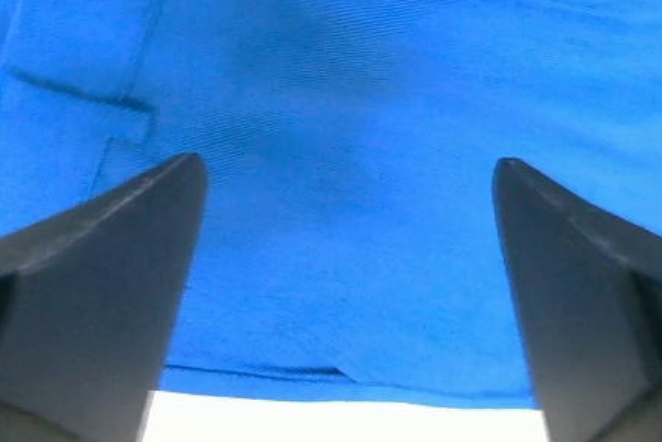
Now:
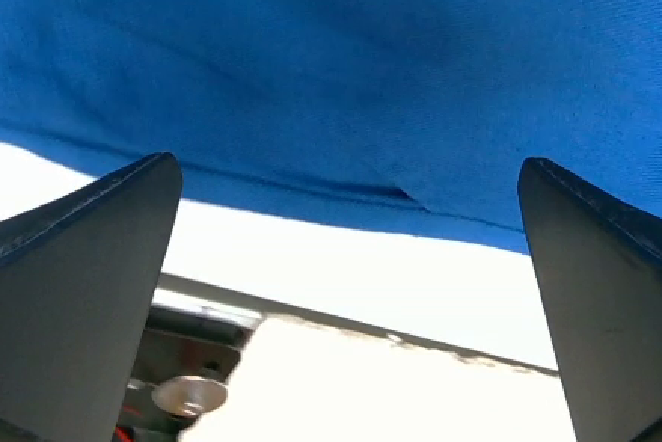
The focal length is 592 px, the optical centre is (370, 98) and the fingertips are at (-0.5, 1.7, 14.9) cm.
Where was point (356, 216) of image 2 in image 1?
[308, 392]
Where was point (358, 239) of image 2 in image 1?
[309, 410]
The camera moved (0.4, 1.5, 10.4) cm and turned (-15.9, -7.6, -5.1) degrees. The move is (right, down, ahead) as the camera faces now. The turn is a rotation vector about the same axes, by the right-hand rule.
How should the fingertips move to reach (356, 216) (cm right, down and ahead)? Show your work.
Match in image 1: (308, 392)
Lens distortion: small, but the point shifts too little to triangulate reliably
Depth ≈ 20.1 cm
Right of the camera = (x - centre x) * depth / focal length = (356 - 370) * 20.1 / 592 = -0.5 cm
Down from the camera = (y - centre y) * depth / focal length = (216 - 98) * 20.1 / 592 = 4.0 cm
Offset = (right, down, depth) - fingertips = (-0.5, 4.0, 20.1) - (-0.5, 1.7, 14.9) = (0.0, 2.3, 5.2) cm
Would the fingertips close on that exact spot? no
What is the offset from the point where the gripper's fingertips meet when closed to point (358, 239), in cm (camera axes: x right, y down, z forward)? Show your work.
Match in image 1: (309, 410)
Lens distortion: small, but the point shifts too little to triangulate reliably
Depth ≈ 20.9 cm
Right of the camera = (x - centre x) * depth / focal length = (358 - 370) * 20.9 / 592 = -0.4 cm
Down from the camera = (y - centre y) * depth / focal length = (239 - 98) * 20.9 / 592 = 5.0 cm
Offset = (right, down, depth) - fingertips = (-0.4, 5.0, 20.9) - (-0.5, 1.7, 14.9) = (0.1, 3.3, 6.0) cm
Would the fingertips close on that exact spot? no
